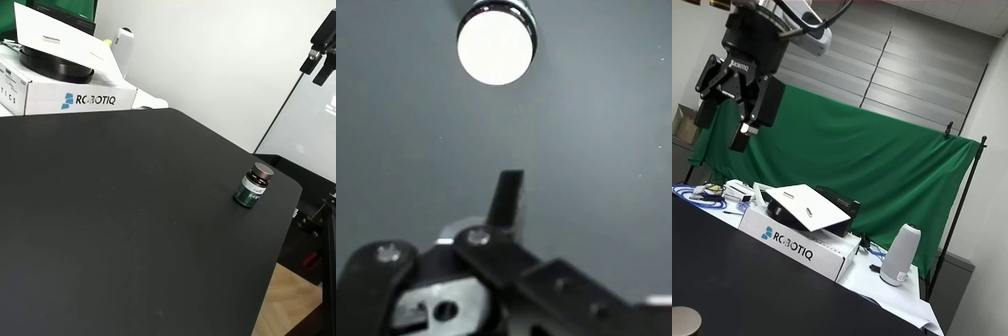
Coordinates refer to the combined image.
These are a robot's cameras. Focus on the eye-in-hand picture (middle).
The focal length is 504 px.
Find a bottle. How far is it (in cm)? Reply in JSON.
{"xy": [495, 48], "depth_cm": 37.3}
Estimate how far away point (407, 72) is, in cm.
48.9
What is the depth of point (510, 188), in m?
0.141
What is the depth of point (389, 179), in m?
0.527
